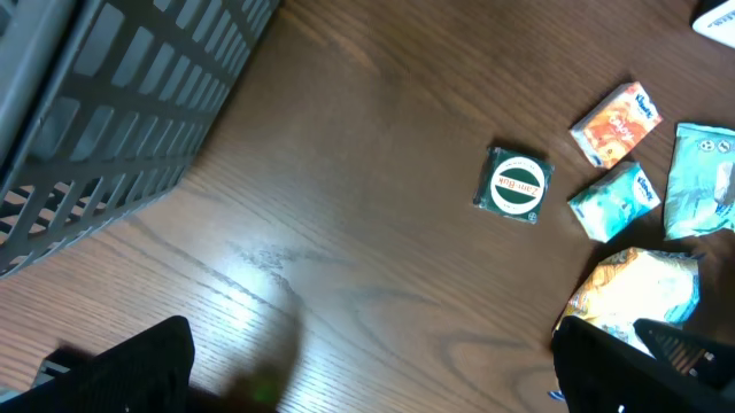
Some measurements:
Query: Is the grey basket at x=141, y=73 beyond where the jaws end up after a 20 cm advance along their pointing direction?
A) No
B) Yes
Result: A
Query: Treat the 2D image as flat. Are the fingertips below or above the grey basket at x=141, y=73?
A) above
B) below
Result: B
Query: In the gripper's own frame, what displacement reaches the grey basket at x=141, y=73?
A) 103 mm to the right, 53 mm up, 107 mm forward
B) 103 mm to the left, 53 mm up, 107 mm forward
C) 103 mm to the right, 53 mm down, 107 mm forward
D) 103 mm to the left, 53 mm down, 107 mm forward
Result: B
